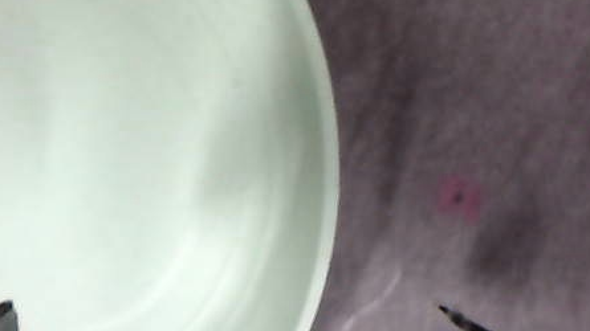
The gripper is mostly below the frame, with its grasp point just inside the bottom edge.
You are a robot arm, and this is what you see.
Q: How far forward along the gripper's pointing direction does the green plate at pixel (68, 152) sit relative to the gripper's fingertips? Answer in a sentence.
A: To be level with the green plate at pixel (68, 152), the gripper must still advance 2.8 inches.
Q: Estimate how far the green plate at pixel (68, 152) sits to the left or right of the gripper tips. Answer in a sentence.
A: The lateral move that lines the hand up with the green plate at pixel (68, 152) is 2.1 inches to the left.
